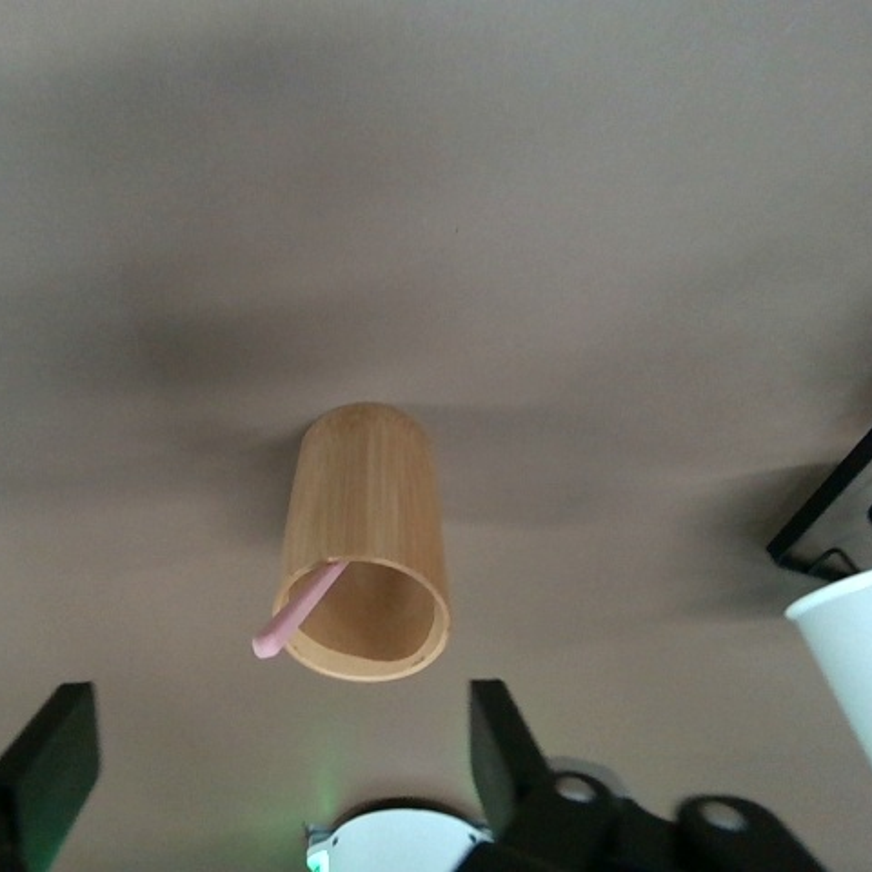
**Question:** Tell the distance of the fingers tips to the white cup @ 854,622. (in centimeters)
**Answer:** 30.3cm

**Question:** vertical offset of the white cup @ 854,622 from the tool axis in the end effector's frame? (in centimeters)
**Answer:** down: 4.4cm

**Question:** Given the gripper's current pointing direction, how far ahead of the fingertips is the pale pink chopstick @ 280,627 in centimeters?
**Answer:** 10.1cm

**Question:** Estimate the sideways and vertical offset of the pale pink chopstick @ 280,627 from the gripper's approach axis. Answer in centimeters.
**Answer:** left: 0.8cm / down: 2.4cm

